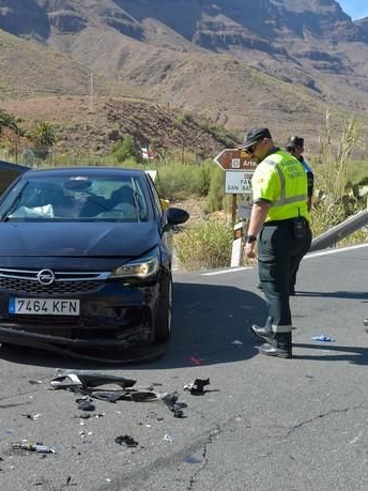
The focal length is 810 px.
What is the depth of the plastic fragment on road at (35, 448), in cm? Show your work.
Edge pixels: (11, 444), (54, 451)
True size: about 24.1 cm
Size in pixels = sqrt((54 - 11)^2 + (451 - 444)^2) = 44 px
Depth = focal length * true size / size in pixels = 810 * 24.1 / 44 = 443.7 cm
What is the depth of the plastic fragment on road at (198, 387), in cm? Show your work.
Edge pixels: (183, 386), (208, 385)
True size: about 17.5 cm
Size in pixels = sqrt((208 - 183)^2 + (386 - 385)^2) = 25 px
Depth = focal length * true size / size in pixels = 810 * 17.5 / 25 = 567.0 cm
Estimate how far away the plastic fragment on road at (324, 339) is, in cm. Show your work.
Edge pixels: (311, 339), (333, 339)
True size: about 20.0 cm
Size in pixels = 333 - 311 = 22 px
Depth = focal length * true size / size in pixels = 810 * 20.0 / 22 = 736.4 cm
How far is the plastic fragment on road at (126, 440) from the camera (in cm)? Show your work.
Edge pixels: (114, 438), (138, 444)
True size: about 14.0 cm
Size in pixels = sqrt((138 - 114)^2 + (444 - 438)^2) = 25 px
Depth = focal length * true size / size in pixels = 810 * 14.0 / 25 = 453.6 cm
